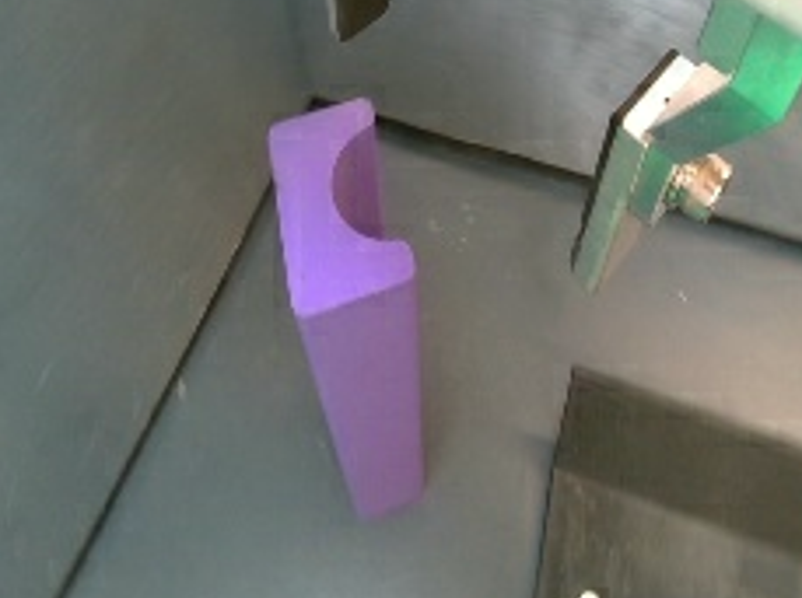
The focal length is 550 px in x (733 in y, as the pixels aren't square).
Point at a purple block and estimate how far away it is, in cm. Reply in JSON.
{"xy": [351, 292], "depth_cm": 15.3}
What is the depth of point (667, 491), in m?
0.26
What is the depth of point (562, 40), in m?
0.35
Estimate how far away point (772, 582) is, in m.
0.25
